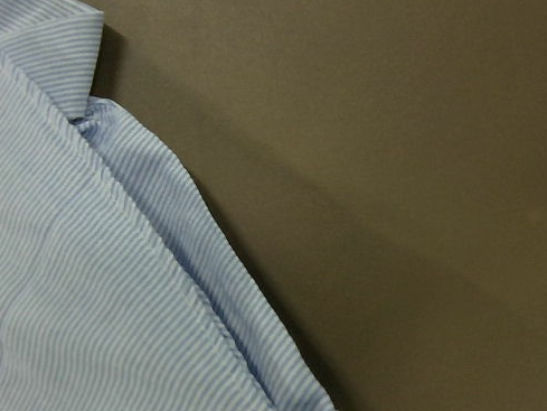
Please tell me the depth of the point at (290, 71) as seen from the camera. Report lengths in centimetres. Roughly 22.0 cm
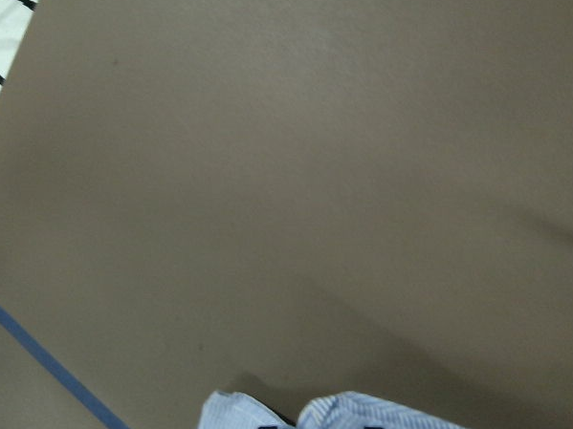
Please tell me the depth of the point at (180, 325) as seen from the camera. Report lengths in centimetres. Roughly 24.9 cm
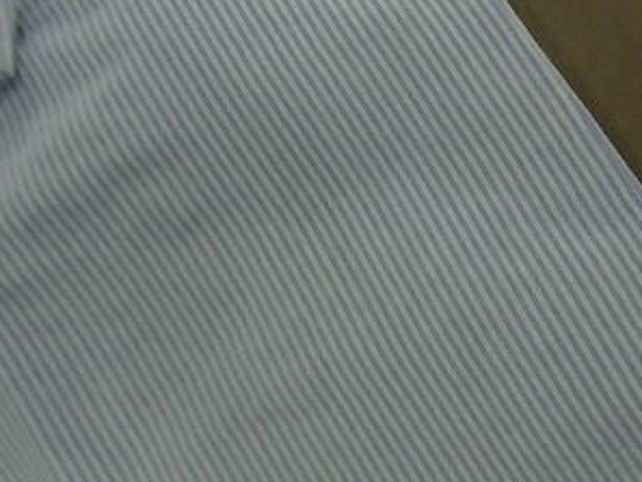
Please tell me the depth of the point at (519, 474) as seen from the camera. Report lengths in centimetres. Roughly 22.2 cm
